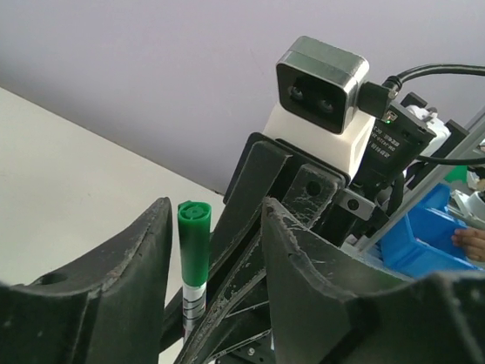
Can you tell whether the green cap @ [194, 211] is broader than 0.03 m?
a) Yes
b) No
b)
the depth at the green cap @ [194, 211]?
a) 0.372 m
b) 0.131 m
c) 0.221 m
b)
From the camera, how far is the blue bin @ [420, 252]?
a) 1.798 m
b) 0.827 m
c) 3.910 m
b)
